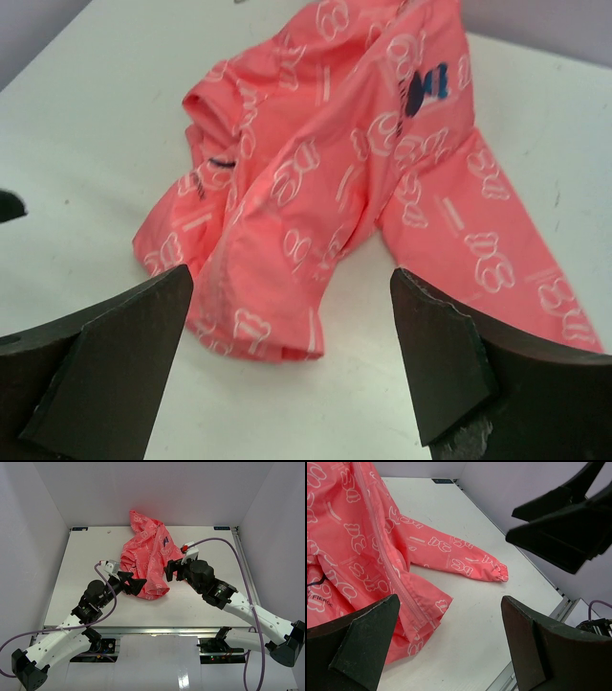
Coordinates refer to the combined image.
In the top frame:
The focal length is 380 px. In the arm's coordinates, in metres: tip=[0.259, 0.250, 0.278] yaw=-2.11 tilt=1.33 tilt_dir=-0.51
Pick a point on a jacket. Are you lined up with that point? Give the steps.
Jacket: pixel (306, 192)
Spot straight below the gripper: (330, 359)
Offset right in the image ≈ -0.014 m
Offset up in the image ≈ 0.138 m
Image right, in the arm's axes = (cos(yaw), sin(yaw)) = (cos(-2.11), sin(-2.11)) = (-0.513, -0.858)
Image up, in the arm's axes = (-sin(yaw), cos(yaw)) = (0.858, -0.513)
Move = offset right × image right + offset up × image up = -0.014 × (-0.513, -0.858) + 0.138 × (0.858, -0.513) = (0.126, -0.059) m
Target = tip + move = (0.259, 0.250) + (0.126, -0.059) = (0.385, 0.191) m
Distance to move = √(0.126² + (-0.059)²) = 0.139 m
Lined up (within 0.02 m)? 0.139 ≥ 0.02, so no
